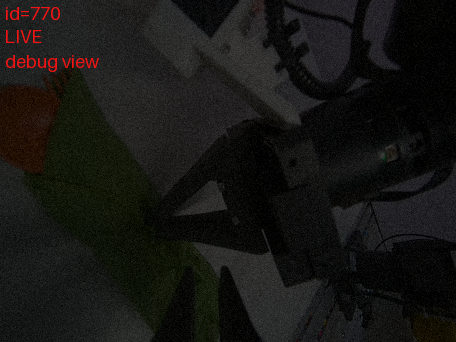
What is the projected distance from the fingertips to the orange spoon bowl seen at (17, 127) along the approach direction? 0.040m from the fingertips.
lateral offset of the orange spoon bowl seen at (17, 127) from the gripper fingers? 0.100m to the left, roughly.
